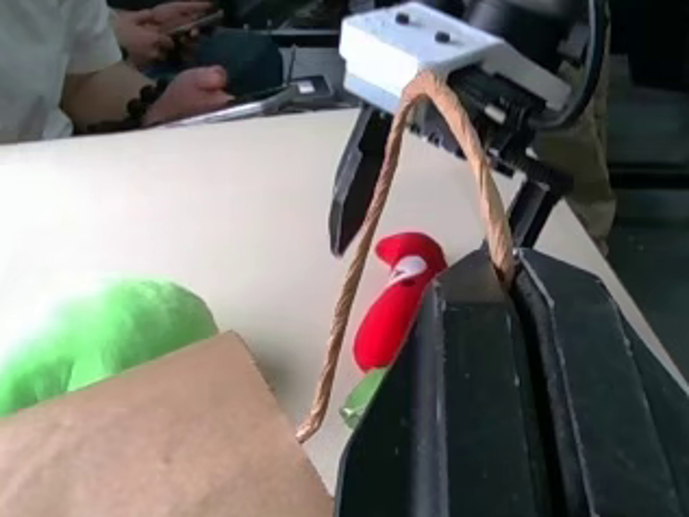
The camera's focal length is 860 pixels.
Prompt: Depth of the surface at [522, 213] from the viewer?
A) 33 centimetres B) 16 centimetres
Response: A)

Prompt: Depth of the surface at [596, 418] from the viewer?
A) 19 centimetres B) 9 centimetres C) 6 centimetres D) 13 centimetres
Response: C)

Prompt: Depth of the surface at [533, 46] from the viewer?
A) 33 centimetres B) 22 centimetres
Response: A)

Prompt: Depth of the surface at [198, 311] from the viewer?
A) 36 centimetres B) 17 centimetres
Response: A)

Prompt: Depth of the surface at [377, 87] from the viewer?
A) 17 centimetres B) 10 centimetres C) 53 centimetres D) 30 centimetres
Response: D)

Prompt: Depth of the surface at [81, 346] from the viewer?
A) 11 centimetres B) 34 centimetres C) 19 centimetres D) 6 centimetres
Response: B)

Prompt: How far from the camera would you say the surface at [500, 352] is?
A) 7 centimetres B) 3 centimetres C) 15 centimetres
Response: A)

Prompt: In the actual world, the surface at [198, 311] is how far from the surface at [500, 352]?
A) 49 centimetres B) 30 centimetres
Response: B)

